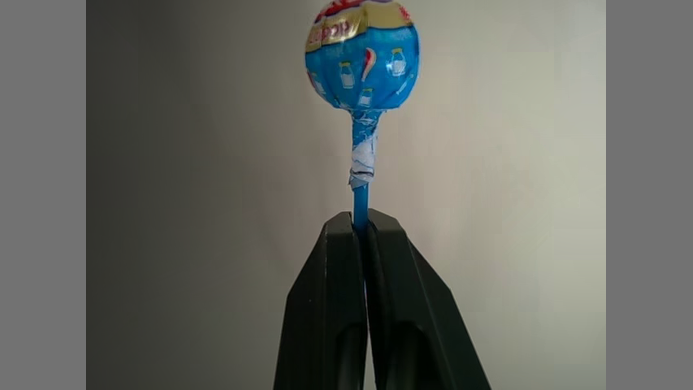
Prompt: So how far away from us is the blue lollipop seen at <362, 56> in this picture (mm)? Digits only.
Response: 80

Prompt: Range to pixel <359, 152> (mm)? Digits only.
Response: 87

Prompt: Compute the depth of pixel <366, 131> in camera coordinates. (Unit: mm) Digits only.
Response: 87

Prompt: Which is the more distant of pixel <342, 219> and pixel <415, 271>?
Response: pixel <342, 219>

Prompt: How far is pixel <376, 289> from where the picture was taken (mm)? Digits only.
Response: 66

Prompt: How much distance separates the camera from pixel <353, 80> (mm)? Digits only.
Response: 83

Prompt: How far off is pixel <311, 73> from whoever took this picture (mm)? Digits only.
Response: 89

